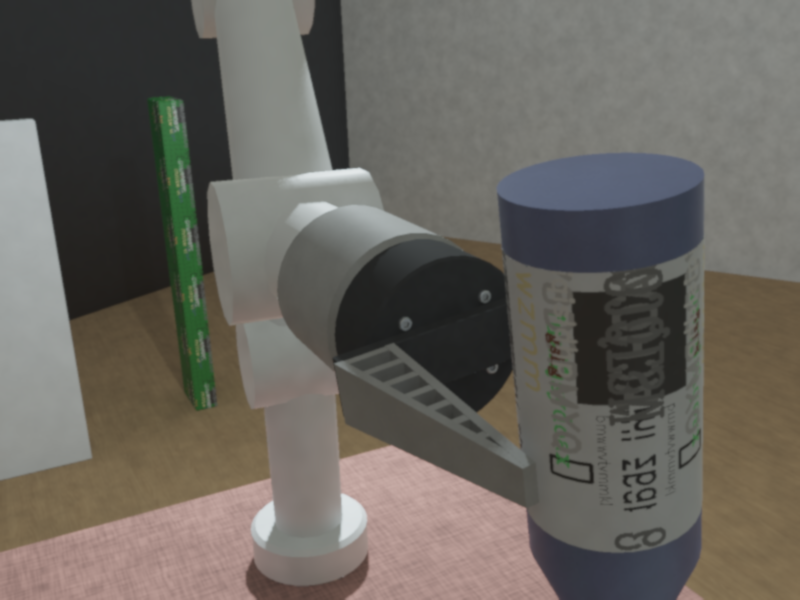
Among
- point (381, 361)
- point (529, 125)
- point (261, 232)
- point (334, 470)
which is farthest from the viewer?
point (529, 125)

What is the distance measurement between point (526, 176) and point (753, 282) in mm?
3671

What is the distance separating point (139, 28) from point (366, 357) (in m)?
3.545

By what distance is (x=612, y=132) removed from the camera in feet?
12.572

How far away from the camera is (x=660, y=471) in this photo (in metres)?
0.209

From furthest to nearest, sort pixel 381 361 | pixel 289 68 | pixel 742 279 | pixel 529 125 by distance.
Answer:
pixel 529 125, pixel 742 279, pixel 289 68, pixel 381 361

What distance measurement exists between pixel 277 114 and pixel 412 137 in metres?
4.065

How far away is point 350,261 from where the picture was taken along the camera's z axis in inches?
12.61

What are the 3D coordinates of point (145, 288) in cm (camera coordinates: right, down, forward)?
(-113.5, -5.1, 368.7)

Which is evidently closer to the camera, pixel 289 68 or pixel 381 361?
pixel 381 361

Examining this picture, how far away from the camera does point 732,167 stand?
3.574 m

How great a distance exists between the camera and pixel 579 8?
3.759m

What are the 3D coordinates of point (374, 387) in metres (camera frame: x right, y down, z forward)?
(-0.008, 0.028, 0.266)

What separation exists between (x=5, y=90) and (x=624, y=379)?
3294 millimetres

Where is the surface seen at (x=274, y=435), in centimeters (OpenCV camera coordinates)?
(-10.0, 10.8, 66.0)

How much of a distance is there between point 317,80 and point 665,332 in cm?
441.8

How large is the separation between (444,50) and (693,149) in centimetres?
135.1

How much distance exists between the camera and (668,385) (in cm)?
20.1

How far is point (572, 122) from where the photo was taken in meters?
3.928

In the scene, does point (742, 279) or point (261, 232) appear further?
point (742, 279)

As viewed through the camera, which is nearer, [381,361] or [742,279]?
[381,361]

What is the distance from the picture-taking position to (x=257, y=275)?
15.95 inches

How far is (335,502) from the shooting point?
688mm
